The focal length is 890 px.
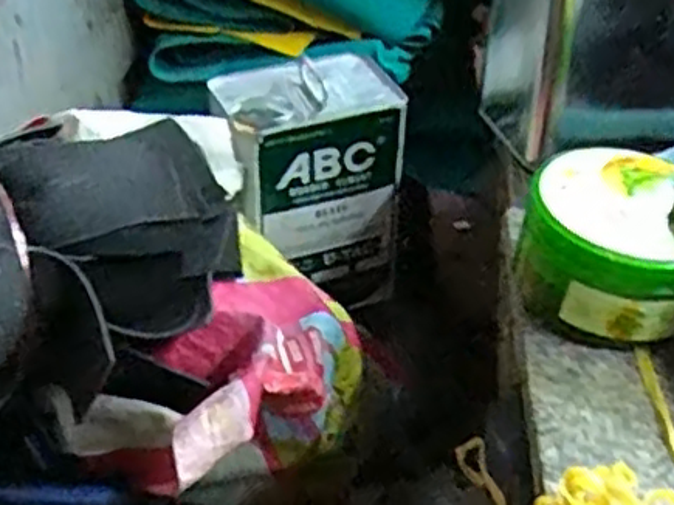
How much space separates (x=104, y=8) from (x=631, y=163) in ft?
2.258

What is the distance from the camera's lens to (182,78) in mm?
1029

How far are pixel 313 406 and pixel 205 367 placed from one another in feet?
0.249

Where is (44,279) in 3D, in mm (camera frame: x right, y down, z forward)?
(-183, 17, 557)

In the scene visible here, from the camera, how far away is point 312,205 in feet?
2.537

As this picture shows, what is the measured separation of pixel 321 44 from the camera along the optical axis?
3.156 ft

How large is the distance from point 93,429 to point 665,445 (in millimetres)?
372

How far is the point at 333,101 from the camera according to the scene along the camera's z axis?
0.762 metres

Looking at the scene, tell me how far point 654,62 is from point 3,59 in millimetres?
527

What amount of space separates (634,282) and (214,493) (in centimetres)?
34.6

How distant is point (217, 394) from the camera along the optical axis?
1.730ft

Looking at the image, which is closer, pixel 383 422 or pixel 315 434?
pixel 315 434

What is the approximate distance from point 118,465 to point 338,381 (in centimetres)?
16.0

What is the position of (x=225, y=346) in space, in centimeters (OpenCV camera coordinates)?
(-7.3, 6.2, 58.5)

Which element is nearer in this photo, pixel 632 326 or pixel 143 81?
pixel 632 326

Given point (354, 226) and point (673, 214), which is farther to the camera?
point (354, 226)

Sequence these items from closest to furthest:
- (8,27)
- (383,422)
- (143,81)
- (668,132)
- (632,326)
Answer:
(632,326), (668,132), (8,27), (143,81), (383,422)

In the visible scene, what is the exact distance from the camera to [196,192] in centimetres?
60.6

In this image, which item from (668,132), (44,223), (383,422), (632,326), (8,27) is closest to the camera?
(632,326)

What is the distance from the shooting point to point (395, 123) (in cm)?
75.7

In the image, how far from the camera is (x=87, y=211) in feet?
1.821

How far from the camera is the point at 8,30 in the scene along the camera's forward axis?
76.5cm

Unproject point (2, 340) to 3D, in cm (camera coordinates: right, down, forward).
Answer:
(-18.8, 4.9, 50.2)
